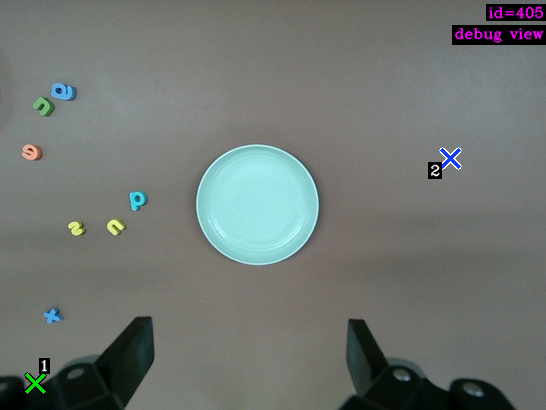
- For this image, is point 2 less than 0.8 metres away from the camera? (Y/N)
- Y
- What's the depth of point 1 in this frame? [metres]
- 0.634 metres
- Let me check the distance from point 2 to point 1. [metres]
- 0.868 metres
